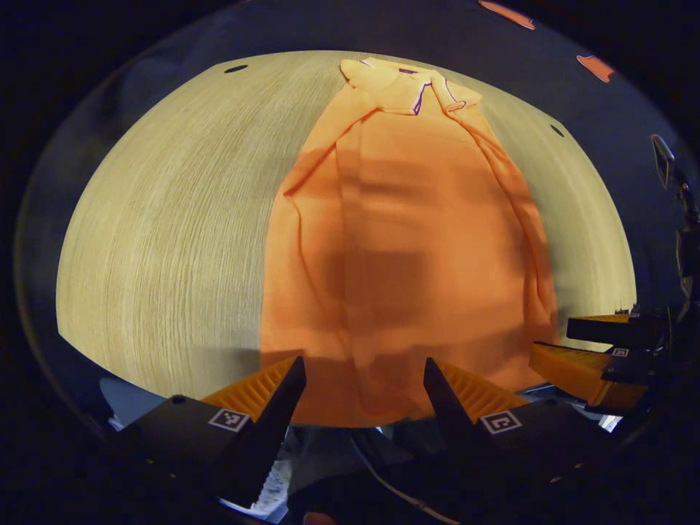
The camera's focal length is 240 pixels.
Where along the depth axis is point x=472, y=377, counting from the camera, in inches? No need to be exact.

4 inches.

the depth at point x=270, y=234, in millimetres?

177 millimetres.

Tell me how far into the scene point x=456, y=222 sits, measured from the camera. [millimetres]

203 millimetres.

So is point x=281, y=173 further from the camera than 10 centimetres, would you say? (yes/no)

Yes.

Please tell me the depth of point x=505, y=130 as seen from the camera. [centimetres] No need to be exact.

28 centimetres.

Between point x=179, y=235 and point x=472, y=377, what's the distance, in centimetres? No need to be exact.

25 centimetres.

